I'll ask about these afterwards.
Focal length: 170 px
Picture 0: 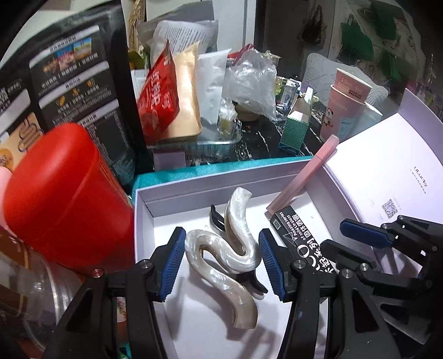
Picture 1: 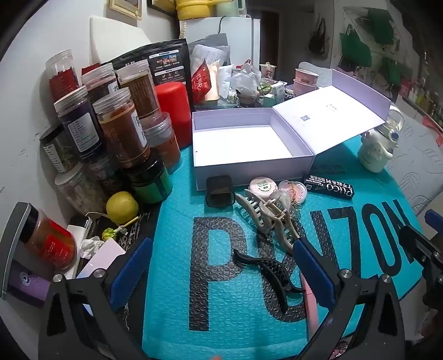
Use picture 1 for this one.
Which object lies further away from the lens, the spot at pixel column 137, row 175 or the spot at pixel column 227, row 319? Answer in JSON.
{"answer": "spot at pixel column 137, row 175"}
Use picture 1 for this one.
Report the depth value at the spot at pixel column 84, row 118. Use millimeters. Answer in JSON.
{"answer_mm": 168}
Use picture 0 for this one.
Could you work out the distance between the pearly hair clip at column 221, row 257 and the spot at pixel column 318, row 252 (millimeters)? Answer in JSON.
{"answer_mm": 124}
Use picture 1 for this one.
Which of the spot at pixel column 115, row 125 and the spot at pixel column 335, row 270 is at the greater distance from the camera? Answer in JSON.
{"answer": "spot at pixel column 115, row 125"}
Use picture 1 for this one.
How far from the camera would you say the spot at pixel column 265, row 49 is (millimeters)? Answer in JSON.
{"answer_mm": 2727}
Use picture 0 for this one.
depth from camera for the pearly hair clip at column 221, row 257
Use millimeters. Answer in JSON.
{"answer_mm": 98}
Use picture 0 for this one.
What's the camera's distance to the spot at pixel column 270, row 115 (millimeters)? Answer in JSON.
{"answer_mm": 251}
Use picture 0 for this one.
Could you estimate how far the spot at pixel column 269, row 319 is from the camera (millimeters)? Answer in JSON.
{"answer_mm": 128}
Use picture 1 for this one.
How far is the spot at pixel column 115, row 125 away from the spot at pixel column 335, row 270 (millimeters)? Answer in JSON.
{"answer_mm": 266}
